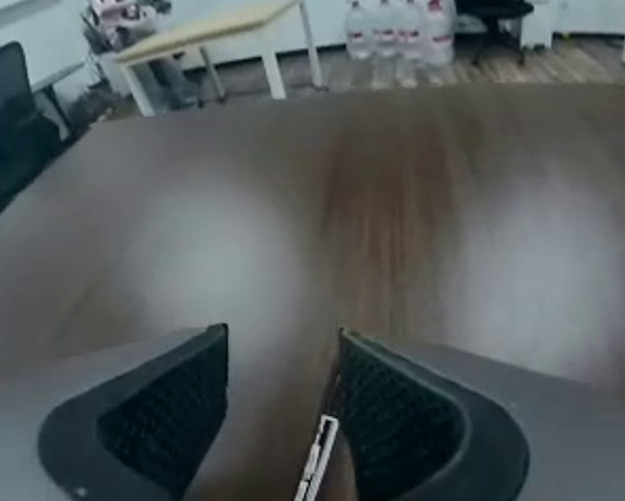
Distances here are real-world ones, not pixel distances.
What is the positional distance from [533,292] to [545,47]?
321.0 centimetres

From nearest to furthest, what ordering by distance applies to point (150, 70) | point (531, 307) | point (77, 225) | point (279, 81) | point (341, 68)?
point (531, 307) < point (77, 225) < point (279, 81) < point (150, 70) < point (341, 68)

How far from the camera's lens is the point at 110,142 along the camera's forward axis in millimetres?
528

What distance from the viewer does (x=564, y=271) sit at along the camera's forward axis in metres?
0.23

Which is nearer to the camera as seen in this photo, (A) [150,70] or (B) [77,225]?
(B) [77,225]

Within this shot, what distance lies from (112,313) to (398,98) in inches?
18.25

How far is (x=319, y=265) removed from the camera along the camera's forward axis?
0.28 meters

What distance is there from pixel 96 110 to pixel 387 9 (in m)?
3.02

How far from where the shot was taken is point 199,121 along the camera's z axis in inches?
19.96

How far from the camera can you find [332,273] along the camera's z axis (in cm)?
27.5

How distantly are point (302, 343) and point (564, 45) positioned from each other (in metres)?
3.51

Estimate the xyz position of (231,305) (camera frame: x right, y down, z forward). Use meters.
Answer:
(-0.069, 0.048, 0.271)

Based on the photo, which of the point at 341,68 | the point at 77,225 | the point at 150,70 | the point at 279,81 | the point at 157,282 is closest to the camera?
the point at 157,282

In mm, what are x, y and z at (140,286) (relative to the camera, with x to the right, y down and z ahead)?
(-169, 41, 295)

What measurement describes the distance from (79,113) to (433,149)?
11.634 feet

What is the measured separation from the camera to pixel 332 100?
46.5cm

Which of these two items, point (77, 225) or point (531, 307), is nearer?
point (531, 307)

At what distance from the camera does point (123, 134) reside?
0.54 meters

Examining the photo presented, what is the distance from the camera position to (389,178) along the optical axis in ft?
1.10

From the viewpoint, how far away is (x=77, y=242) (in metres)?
0.35

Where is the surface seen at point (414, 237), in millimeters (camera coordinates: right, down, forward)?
(92, -10, 284)

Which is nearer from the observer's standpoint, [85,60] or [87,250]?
[87,250]

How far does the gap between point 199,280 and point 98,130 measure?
0.56 m
